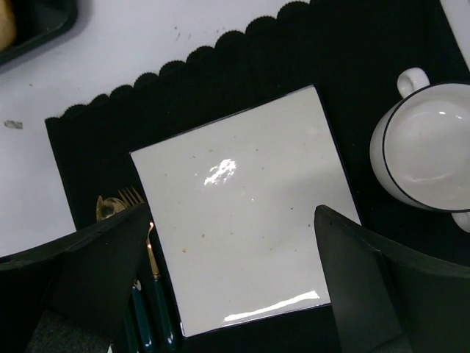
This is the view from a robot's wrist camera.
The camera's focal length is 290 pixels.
Query: how far till the fingertips are even with the white plate at pixel x=236, y=187
(Unit: cm) Digits only.
Result: 10.7
